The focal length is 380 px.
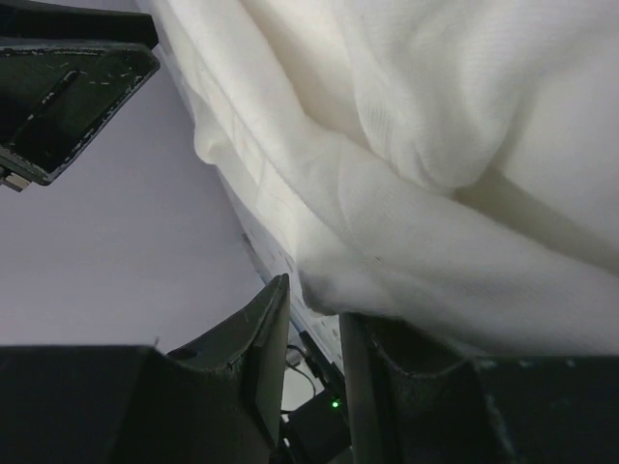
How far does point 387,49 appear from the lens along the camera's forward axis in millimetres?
67

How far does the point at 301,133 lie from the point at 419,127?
0.109 feet

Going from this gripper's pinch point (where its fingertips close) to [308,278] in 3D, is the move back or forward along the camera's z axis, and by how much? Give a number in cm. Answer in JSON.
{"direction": "back", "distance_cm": 2.2}

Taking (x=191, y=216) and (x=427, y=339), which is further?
(x=191, y=216)

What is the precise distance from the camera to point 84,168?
0.42 m

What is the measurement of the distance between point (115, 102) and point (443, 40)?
0.594 ft

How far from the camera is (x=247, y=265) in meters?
0.61

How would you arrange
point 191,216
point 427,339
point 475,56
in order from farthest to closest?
point 191,216
point 427,339
point 475,56

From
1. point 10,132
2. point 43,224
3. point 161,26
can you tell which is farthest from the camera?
point 43,224

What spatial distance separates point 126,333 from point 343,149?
595 millimetres

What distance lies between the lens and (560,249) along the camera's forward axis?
0.06 meters

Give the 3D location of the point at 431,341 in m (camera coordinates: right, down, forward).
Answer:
(0.025, 0.023, 0.082)

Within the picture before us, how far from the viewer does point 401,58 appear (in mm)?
67

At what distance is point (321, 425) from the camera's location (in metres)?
0.39

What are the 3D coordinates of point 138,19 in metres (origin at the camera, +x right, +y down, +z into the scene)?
(-0.096, -0.118, 0.202)

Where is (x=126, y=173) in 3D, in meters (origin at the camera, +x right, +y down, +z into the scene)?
(-0.224, -0.076, 0.443)

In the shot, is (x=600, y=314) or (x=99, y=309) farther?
(x=99, y=309)

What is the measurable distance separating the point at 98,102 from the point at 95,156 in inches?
10.55

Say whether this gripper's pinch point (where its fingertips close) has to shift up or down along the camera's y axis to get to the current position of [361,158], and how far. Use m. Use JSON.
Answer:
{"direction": "up", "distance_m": 0.036}

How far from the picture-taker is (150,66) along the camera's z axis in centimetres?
18.6

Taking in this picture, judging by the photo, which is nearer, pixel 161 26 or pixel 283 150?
pixel 283 150

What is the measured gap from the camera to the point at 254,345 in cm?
7.9

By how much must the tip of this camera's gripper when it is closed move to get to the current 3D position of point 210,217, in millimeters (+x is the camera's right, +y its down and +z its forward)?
(-148, -46, 381)

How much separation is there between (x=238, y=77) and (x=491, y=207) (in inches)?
2.74

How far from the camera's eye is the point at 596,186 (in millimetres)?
51

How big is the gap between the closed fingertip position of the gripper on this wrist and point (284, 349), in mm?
32
